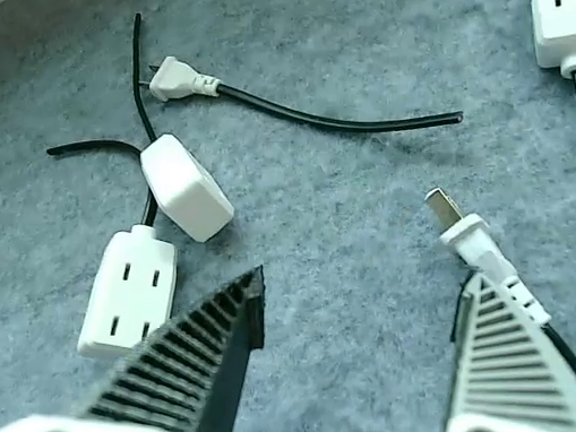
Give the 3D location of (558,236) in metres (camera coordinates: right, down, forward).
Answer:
(0.090, 0.007, 0.171)

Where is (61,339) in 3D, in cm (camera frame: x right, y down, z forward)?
(-10.2, 5.6, 23.3)

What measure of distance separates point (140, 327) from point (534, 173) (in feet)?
0.511

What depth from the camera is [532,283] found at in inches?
6.64

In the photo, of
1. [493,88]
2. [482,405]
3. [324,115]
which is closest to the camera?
[482,405]

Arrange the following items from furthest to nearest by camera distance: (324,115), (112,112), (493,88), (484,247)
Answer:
(112,112) → (324,115) → (493,88) → (484,247)

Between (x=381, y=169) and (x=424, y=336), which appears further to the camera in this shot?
(x=381, y=169)

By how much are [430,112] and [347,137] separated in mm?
35

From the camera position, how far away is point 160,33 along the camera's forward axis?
0.299m

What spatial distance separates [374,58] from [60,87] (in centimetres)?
19.7

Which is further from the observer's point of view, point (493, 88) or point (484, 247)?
point (493, 88)

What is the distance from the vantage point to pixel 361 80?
0.229 metres

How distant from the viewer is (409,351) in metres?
0.175

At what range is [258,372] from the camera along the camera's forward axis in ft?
0.629

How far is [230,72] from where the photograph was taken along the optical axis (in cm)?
26.3

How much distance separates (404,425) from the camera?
0.166 m

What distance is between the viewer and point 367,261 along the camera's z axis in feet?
0.634

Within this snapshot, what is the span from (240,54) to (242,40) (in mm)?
10

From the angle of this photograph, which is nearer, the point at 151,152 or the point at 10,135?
the point at 151,152

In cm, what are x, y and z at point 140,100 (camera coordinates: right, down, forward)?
(-8.1, -6.4, 27.8)

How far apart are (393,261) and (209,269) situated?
3.07 inches

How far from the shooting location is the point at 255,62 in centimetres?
25.9

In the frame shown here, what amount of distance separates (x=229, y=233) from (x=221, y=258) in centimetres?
1.2
